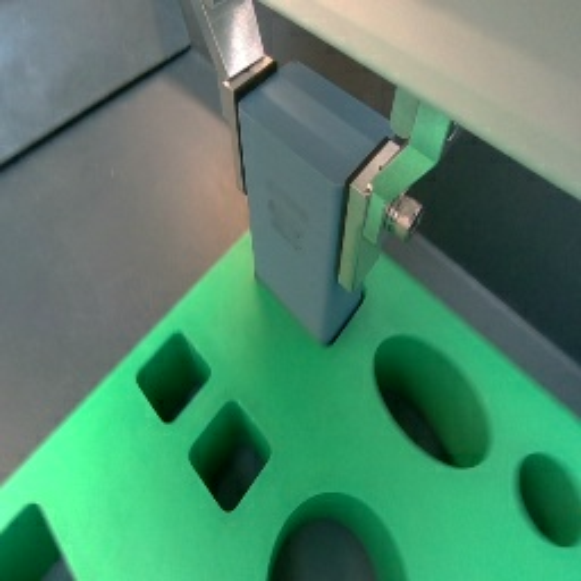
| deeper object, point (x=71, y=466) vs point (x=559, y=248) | point (x=559, y=248) |
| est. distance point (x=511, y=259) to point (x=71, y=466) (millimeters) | 253 |
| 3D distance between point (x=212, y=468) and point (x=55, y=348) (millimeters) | 124 |
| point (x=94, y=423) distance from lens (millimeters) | 152 |
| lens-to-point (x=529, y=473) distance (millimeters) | 158 |
